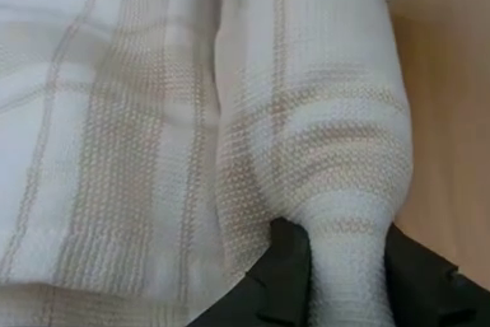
to point at the cloth located at (323, 131) how must the gripper move in left right and up down
[millimetres] No need to be exact. 4 mm to the left and 32 mm up
